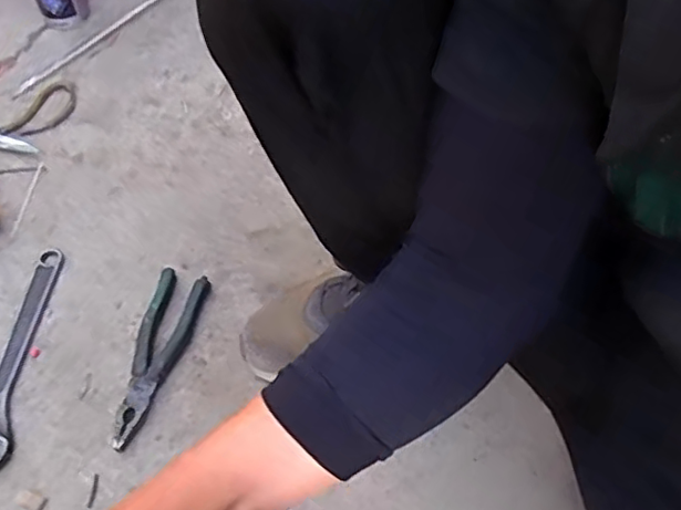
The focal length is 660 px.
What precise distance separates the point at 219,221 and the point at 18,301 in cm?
22.5

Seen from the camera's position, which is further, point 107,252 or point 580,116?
point 107,252

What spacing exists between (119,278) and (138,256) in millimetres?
32

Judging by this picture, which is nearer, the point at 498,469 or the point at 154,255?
the point at 498,469

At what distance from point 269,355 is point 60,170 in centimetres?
37.4

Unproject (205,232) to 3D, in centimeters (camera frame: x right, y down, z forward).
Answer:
(-15.4, -2.5, 76.4)

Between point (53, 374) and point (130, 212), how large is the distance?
207 mm

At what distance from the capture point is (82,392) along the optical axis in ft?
2.160

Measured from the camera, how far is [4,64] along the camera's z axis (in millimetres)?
908

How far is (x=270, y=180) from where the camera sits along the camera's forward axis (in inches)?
31.51

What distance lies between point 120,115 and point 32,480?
1.519ft

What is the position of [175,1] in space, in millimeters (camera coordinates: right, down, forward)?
(-242, -373, 985)

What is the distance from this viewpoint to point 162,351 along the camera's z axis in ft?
2.191

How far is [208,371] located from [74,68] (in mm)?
486

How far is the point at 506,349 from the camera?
36.9cm

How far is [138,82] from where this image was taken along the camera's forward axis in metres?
0.904

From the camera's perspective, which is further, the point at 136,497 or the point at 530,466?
the point at 530,466

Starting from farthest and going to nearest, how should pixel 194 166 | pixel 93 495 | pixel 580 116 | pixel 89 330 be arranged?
pixel 194 166 > pixel 89 330 > pixel 93 495 > pixel 580 116

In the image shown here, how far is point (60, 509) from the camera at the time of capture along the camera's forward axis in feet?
1.962

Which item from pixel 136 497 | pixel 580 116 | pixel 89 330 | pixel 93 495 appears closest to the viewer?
pixel 580 116

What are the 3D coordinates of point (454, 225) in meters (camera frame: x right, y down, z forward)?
(0.059, -0.015, 0.338)

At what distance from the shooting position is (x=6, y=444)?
0.612 meters

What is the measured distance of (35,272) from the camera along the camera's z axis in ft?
2.385
